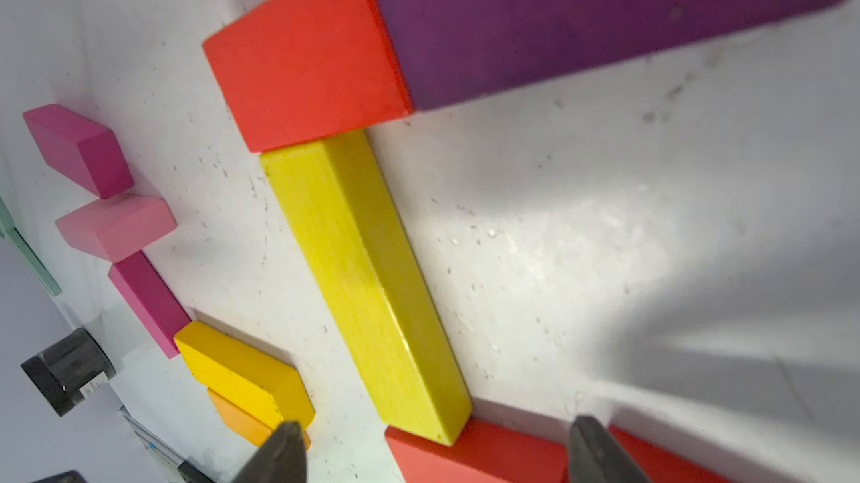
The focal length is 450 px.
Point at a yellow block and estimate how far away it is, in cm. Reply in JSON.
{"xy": [323, 177], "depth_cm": 10.7}
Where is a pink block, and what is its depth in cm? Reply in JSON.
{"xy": [79, 146], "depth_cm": 19.6}
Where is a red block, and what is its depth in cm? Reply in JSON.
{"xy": [496, 482], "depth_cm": 12.1}
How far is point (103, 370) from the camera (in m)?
0.513
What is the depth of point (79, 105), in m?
0.216
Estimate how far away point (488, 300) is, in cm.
11.5
